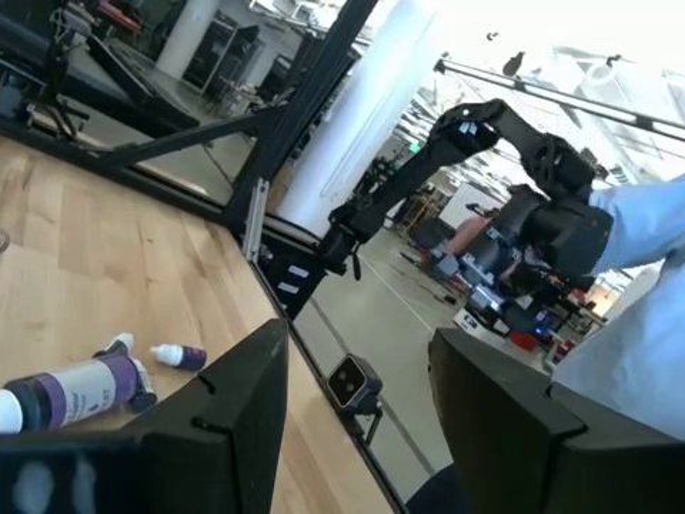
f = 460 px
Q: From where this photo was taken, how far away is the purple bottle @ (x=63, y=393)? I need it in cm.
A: 26.0 cm
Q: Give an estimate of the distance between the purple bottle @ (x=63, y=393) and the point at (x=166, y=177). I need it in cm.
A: 56.1 cm
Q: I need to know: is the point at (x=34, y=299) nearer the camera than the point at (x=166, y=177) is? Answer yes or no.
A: yes
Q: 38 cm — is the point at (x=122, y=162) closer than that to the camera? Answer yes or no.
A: no
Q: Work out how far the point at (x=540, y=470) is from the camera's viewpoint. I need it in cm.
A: 6.6 cm
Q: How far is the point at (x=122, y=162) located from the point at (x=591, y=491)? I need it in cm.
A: 75.4 cm
